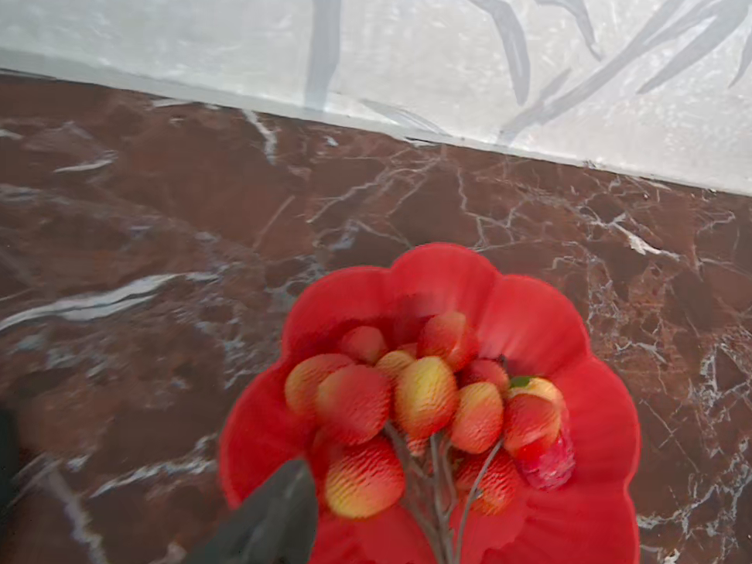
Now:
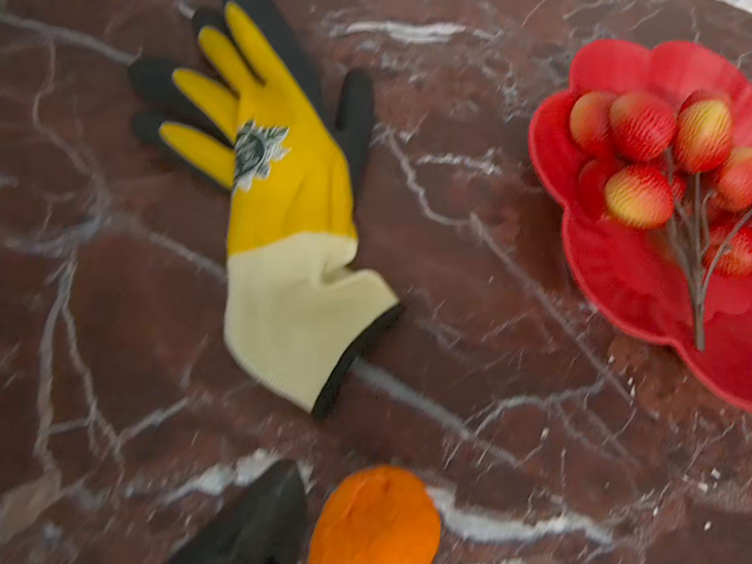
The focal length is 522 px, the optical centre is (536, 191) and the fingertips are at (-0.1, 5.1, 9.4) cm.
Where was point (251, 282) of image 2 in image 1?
out of view
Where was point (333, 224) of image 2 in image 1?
out of view
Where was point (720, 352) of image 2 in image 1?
out of view
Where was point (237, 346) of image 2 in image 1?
out of view
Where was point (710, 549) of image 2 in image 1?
out of view
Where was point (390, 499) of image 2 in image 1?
out of view
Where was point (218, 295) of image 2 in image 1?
out of view
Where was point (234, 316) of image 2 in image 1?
out of view
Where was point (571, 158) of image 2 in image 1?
[296, 430]
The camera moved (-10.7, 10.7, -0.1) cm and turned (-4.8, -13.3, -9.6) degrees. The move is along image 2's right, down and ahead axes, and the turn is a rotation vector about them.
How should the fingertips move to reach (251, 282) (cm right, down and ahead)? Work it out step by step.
In image 1: out of view, so can't triangulate
Depth by eye ≈ 23.8 cm
Right of the camera ≈ -13.0 cm
Down from the camera ≈ 3.8 cm
From the fingertips = (right, down, depth) - fingertips = (-13.0, 3.8, 23.8) - (-0.1, 5.1, 9.4) = (-12.9, -1.3, 14.4) cm
Would closing now pinch that exact spot? no
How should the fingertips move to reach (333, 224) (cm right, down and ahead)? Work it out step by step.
In image 1: out of view, so can't triangulate
Depth by eye ≈ 25.4 cm
Right of the camera = (x - centre x) * depth / focal length = (333 - 536) * 25.4 / 522 = -9.9 cm
Down from the camera = (y - centre y) * depth / focal length = (224 - 191) * 25.4 / 522 = 1.6 cm
From the fingertips = (right, down, depth) - fingertips = (-9.9, 1.6, 25.4) - (-0.1, 5.1, 9.4) = (-9.8, -3.5, 16.0) cm
Would closing now pinch that exact spot? no
